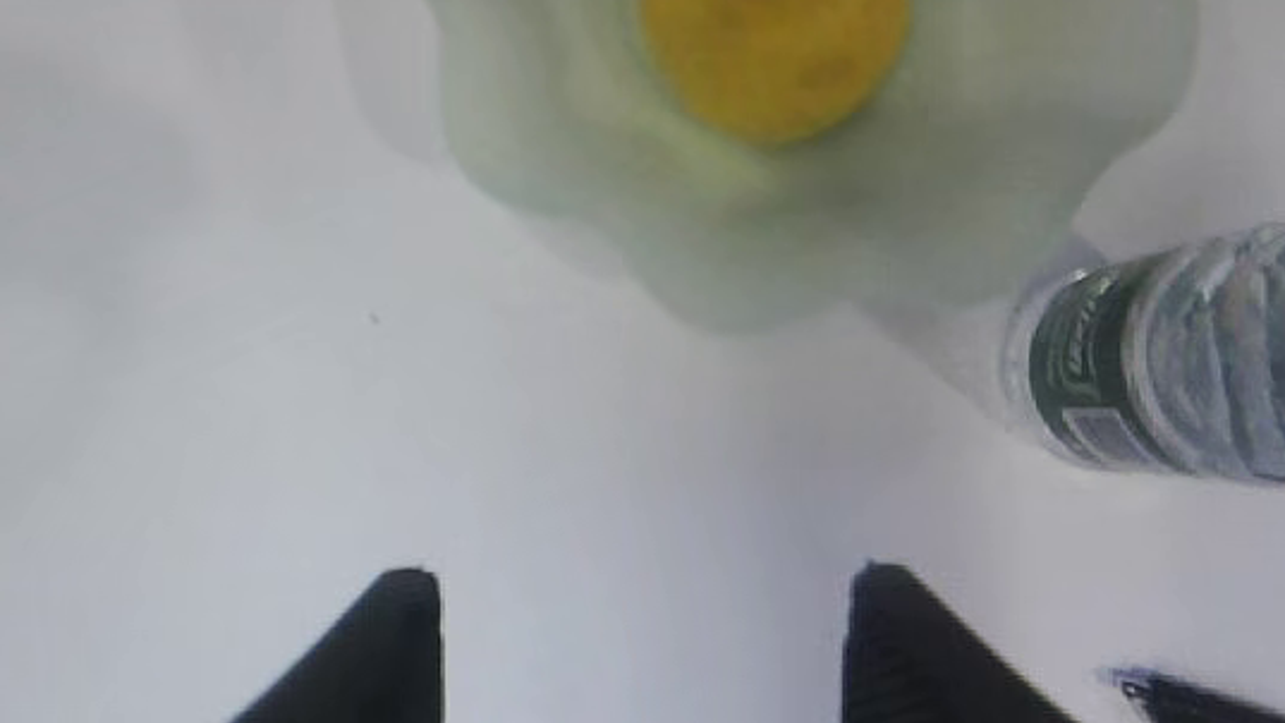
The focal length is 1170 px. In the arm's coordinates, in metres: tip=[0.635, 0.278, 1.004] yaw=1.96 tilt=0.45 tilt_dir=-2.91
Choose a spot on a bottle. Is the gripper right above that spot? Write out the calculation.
Bottle: pixel (1231, 355)
Going straight down, the gripper lands at: (573, 510)
Gap right in the picture ≈ 0.129 m
Gap up in the picture ≈ 0.040 m
Picture right, in the arm's axes = (cos(yaw), sin(yaw)) = (cos(1.96), sin(1.96)) = (-0.379, 0.925)
Picture up, in the arm's axes = (-sin(yaw), cos(yaw)) = (-0.925, -0.379)
Move = gap right × picture right + gap up × picture up = 0.129 × (-0.379, 0.925) + 0.040 × (-0.925, -0.379) = (-0.086, 0.104) m
Target = tip + move = (0.635, 0.278) + (-0.086, 0.104) = (0.549, 0.382) m
Length of the move = √((-0.086)² + 0.104²) = 0.135 m
Lined up (within 0.02 m)? 0.135 ≥ 0.02, so no
